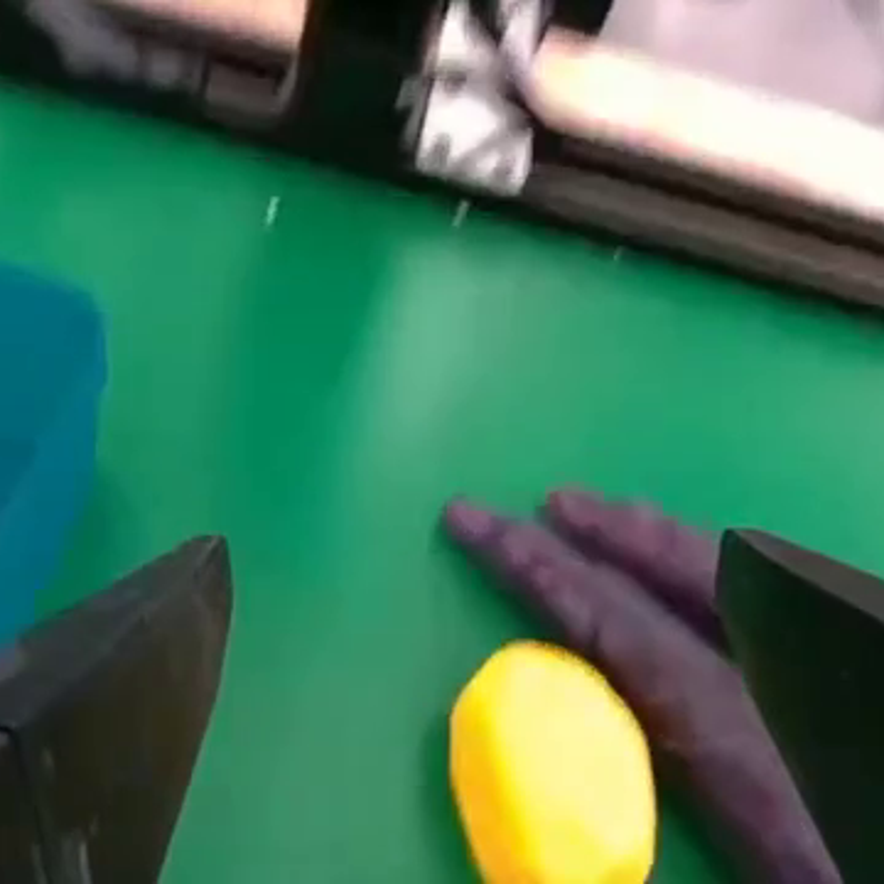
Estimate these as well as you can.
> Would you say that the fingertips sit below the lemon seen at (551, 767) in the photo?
No.
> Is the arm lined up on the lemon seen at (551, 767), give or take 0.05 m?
no
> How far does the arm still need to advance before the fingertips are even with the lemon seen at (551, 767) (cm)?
Moving straight along its axis, the tool tip reaches the level of the lemon seen at (551, 767) after 6.5 cm.
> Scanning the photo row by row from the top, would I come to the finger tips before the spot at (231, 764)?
Yes.
